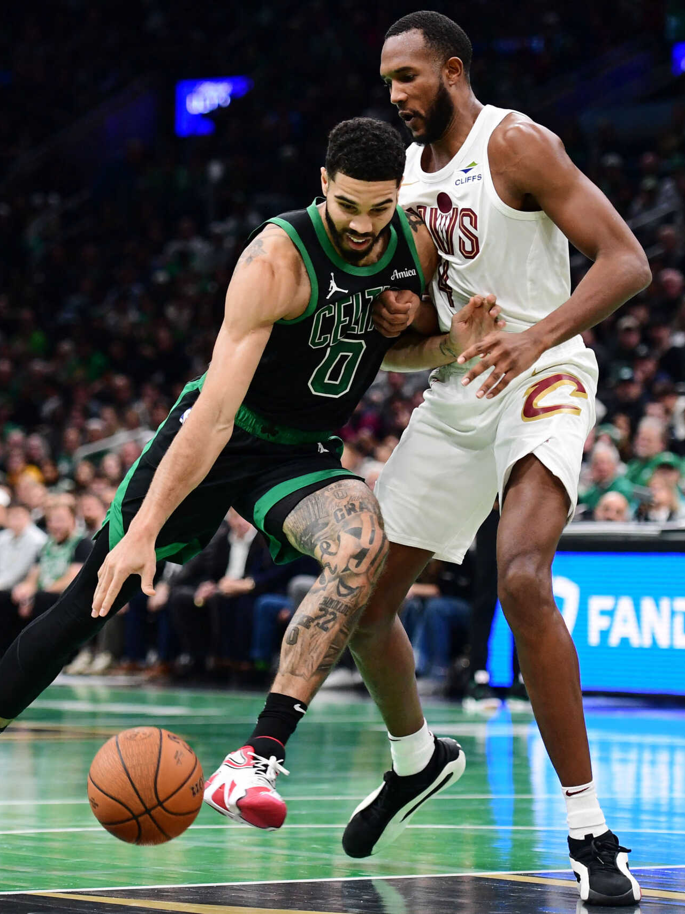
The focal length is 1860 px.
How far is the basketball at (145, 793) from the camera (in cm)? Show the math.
Endpoints: (145, 726), (145, 845)
Actual span ≈ 30.4 cm
Span in pixels = 845 − 726 = 119 px
Distance from the camera = focal length × actual span / span in pixels = 1860 × 30.4 / 119 = 475.2 cm
